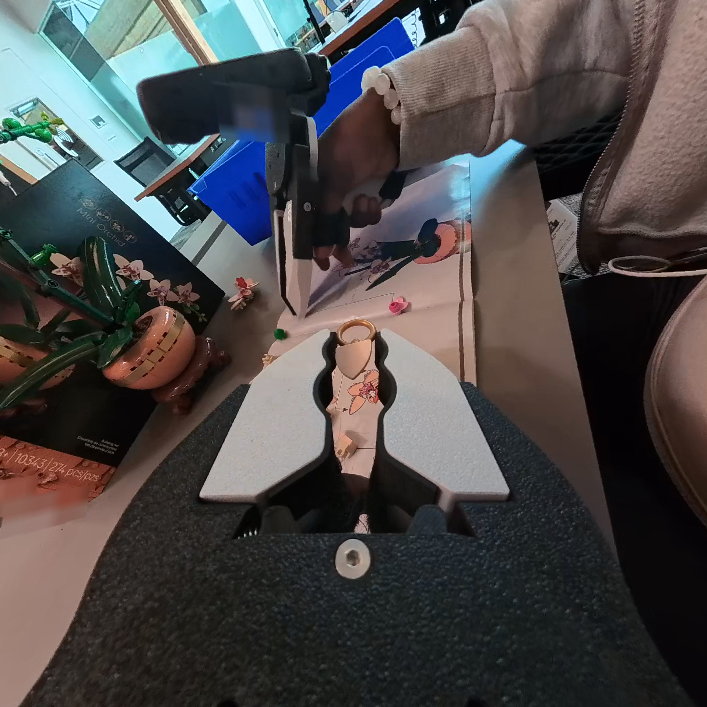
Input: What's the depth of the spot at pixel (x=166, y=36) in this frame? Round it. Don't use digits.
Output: Three hundred ninety-two centimetres.
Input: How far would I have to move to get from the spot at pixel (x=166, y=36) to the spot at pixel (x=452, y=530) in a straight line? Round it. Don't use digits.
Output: Six hundred twenty-three centimetres.
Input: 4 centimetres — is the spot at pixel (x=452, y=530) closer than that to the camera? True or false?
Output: False.
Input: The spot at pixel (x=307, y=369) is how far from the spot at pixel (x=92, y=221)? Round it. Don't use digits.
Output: Thirty-three centimetres.
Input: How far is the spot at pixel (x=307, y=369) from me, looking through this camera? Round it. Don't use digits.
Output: Ten centimetres.
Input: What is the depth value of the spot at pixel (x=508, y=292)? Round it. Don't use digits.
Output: Eighteen centimetres.
